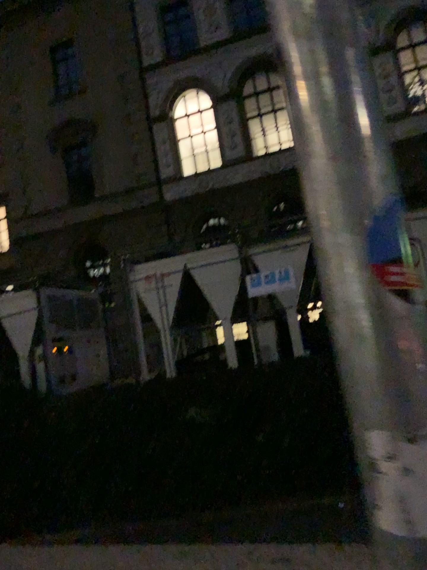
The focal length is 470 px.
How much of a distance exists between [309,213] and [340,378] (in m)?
0.14

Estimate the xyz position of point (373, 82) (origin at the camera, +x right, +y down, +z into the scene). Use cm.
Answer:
(13, -16, 38)

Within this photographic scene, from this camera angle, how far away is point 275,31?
1.42ft

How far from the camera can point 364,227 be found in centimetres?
36

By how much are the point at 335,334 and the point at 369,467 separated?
0.34ft

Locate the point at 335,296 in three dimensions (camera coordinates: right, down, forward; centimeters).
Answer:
(10, 1, 38)

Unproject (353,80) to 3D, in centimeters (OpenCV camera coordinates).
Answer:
(11, -16, 38)

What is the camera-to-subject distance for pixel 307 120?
1.26 feet

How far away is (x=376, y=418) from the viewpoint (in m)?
0.35

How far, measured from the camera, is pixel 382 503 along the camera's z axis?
35 cm

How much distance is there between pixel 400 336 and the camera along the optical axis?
0.34 metres

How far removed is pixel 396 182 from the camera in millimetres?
370

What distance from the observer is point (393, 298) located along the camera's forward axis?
35 centimetres

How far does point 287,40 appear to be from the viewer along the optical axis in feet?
1.33
